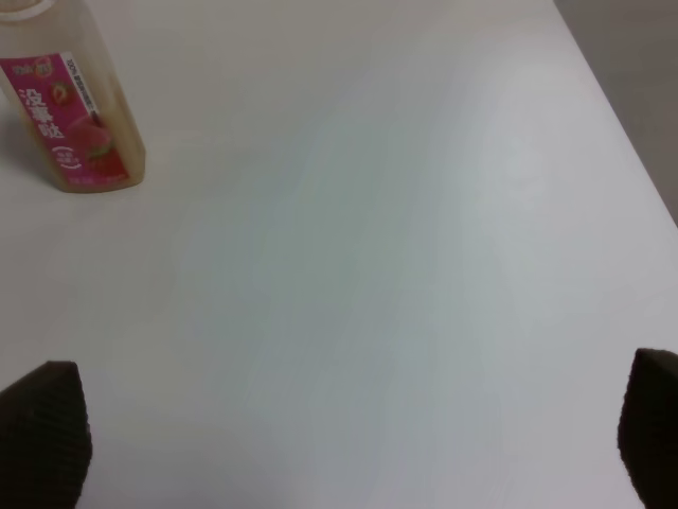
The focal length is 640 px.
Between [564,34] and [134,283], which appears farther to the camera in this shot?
[564,34]

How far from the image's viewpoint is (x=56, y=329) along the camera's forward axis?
36.0 centimetres

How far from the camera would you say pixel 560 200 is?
1.373ft

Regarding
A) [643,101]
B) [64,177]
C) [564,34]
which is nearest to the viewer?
[64,177]

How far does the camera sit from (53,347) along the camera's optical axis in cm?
35.3

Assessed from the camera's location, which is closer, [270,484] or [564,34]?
[270,484]

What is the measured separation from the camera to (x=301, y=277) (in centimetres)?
38.2

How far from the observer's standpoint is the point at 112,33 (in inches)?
20.78

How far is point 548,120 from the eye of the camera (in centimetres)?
46.6

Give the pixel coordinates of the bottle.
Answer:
(73, 118)

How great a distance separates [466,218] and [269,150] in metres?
0.144

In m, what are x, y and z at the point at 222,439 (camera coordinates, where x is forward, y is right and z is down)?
(0.321, -0.059, 0.092)

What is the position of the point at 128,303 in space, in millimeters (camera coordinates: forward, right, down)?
(370, -122, 28)

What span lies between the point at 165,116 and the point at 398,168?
0.570 ft

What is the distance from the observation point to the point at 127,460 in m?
0.315

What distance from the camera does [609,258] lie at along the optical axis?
15.30 inches

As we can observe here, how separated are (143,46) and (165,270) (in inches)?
8.94

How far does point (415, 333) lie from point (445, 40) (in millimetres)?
277
